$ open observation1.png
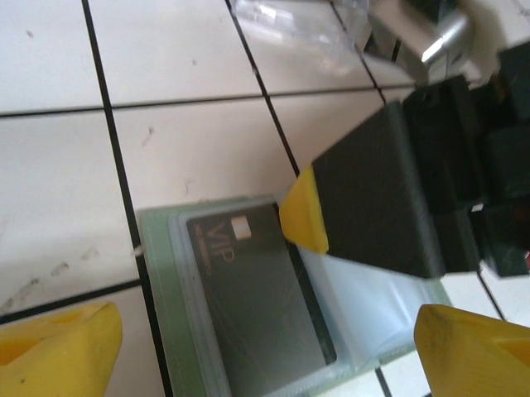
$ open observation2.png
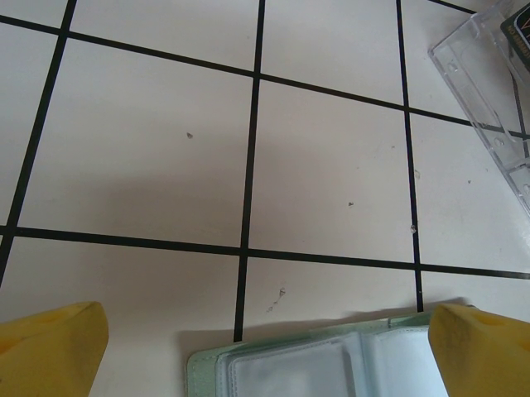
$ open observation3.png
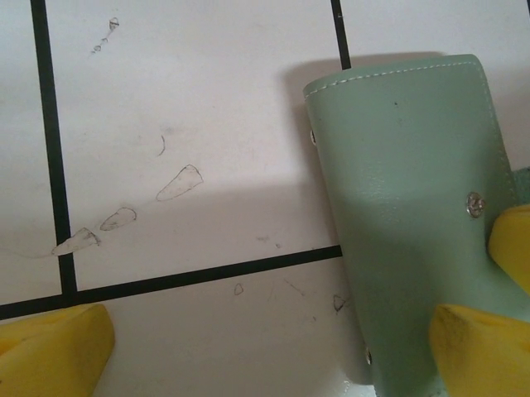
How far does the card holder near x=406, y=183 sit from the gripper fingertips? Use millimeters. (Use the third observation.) 60
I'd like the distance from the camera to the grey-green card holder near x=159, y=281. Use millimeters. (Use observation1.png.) 154
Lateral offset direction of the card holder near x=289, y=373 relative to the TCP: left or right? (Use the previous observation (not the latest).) right
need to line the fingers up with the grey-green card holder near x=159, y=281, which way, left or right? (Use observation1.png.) left
